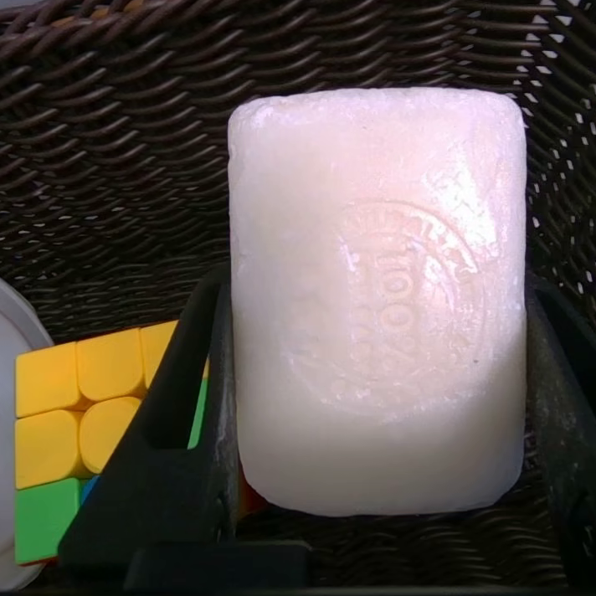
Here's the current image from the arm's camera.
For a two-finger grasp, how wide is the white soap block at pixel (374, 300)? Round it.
0.06 m
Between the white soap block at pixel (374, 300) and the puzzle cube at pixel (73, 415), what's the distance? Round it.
0.09 m
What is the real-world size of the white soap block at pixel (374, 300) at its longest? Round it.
0.09 m
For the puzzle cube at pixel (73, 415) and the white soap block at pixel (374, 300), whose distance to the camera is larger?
the puzzle cube
